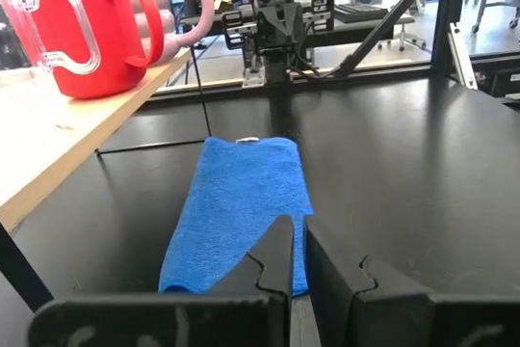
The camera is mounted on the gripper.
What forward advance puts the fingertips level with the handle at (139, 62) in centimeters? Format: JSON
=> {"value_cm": 17.5}
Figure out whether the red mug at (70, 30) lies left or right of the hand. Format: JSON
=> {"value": "left"}
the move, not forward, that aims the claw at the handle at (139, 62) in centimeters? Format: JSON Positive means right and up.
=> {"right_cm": -11.8, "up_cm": 5.7}
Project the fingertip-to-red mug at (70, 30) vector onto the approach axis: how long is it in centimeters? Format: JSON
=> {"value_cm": 8.7}
